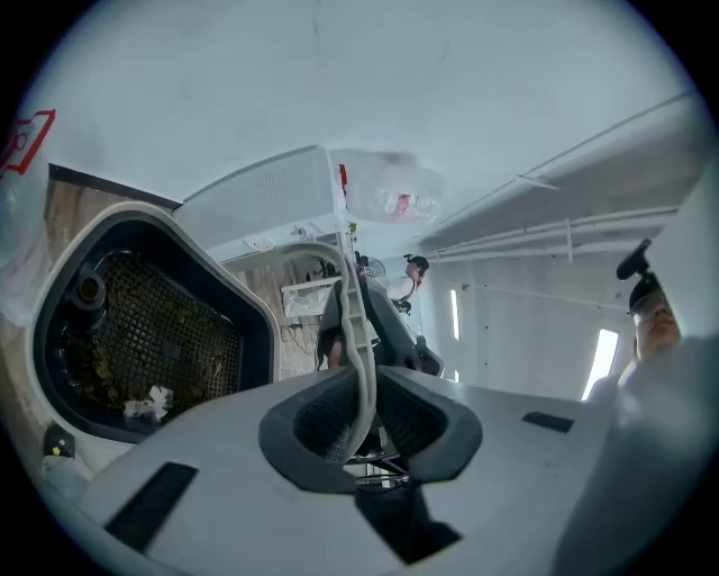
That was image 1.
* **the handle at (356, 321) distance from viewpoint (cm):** 11
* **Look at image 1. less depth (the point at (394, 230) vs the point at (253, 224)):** point at (253, 224)
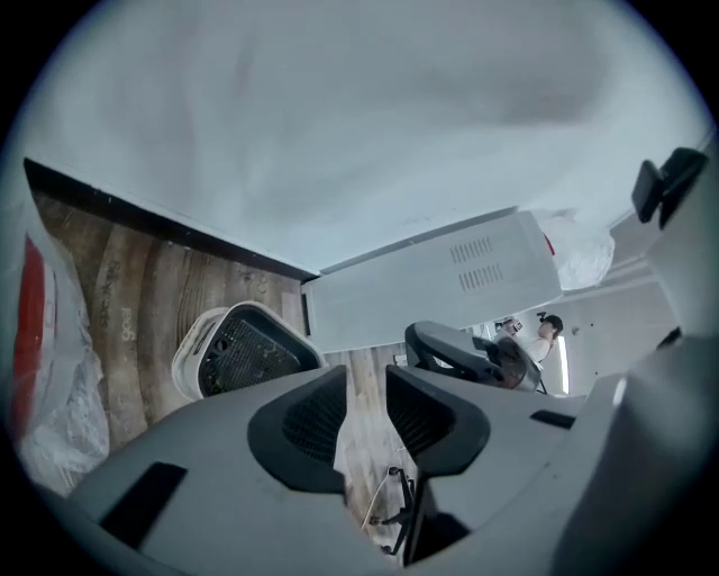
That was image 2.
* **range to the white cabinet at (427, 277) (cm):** 46
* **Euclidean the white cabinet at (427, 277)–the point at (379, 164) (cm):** 32
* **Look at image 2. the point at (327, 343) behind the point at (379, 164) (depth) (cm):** 35
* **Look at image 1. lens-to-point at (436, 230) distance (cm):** 243
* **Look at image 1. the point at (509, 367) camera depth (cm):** 220
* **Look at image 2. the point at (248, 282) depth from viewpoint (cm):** 45
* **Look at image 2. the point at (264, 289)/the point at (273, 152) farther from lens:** point at (264, 289)
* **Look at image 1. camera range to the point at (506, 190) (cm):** 88
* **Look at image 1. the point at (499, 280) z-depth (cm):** 235
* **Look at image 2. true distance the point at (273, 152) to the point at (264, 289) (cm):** 42
